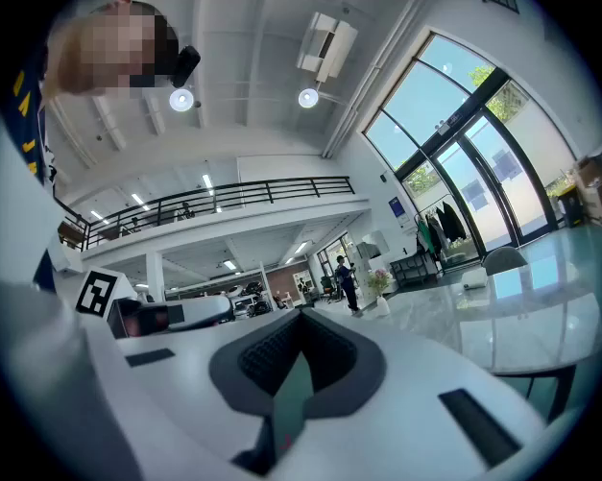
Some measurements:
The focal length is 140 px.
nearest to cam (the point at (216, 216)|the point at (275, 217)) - the point at (216, 216)
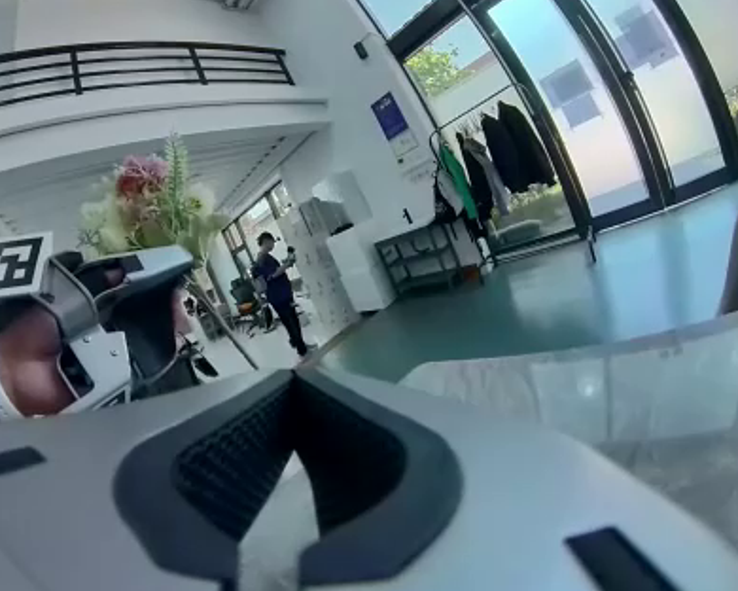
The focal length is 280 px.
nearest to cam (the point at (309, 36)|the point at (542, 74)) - the point at (542, 74)
